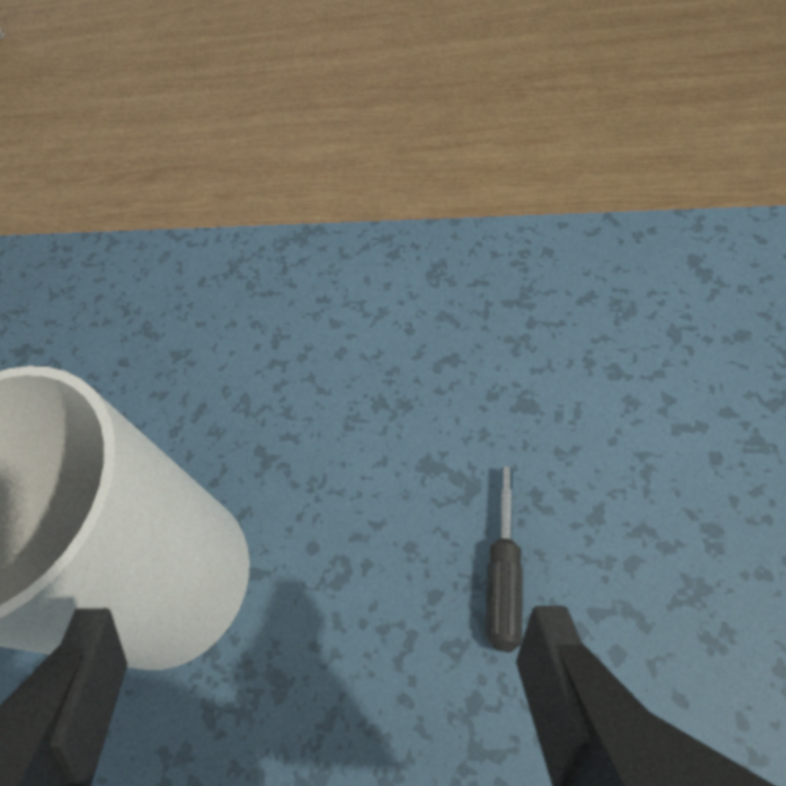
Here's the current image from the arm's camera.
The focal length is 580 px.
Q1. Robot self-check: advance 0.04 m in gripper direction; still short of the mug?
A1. yep

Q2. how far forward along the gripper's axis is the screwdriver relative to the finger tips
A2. 0.066 m

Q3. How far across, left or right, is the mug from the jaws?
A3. 0.113 m to the left

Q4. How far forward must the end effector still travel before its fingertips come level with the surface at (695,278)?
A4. 0.182 m

